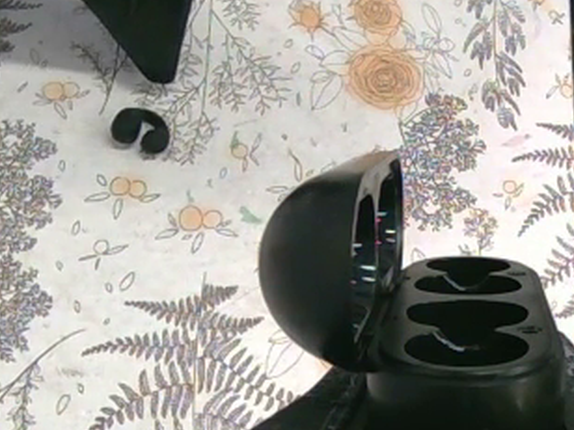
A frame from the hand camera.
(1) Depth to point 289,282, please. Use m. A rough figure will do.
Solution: 0.09 m
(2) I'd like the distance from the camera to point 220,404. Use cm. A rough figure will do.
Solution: 37 cm
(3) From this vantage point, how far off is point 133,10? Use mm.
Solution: 394 mm
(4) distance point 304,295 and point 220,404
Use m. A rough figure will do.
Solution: 0.29 m
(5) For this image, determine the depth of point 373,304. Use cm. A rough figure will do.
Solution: 11 cm
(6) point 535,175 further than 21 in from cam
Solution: no
